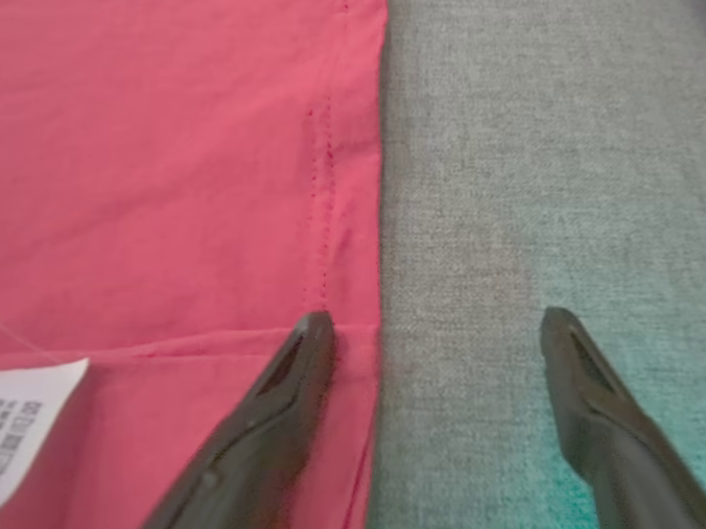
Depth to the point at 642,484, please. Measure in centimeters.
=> 6.1
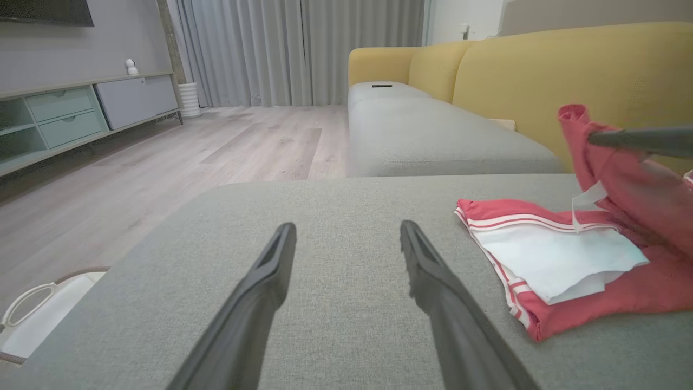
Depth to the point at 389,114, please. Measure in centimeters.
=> 106.8
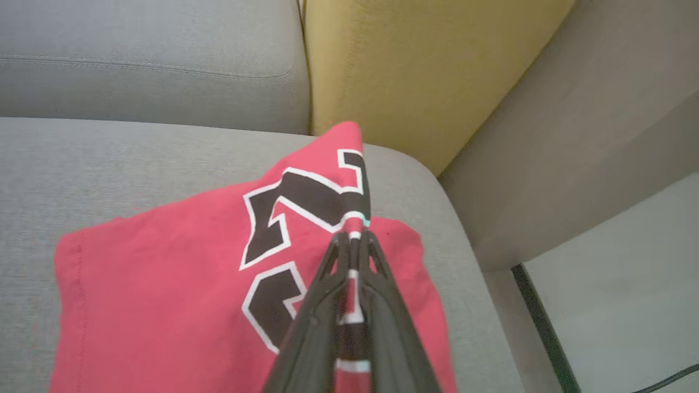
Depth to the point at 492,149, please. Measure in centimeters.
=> 50.3
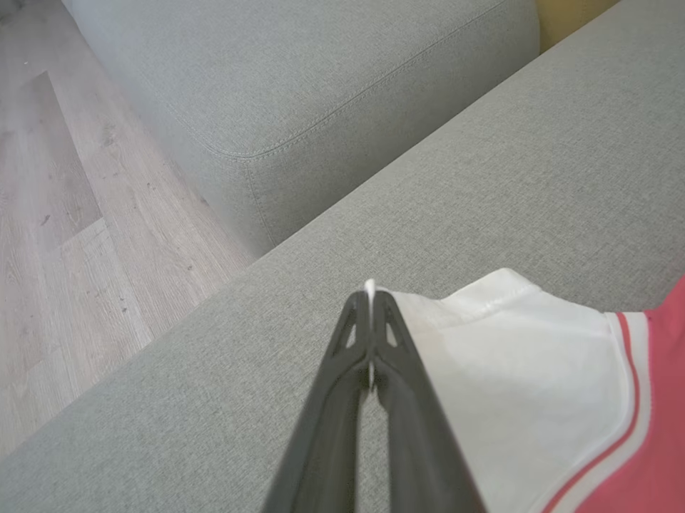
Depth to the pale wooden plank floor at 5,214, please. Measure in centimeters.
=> 107.9
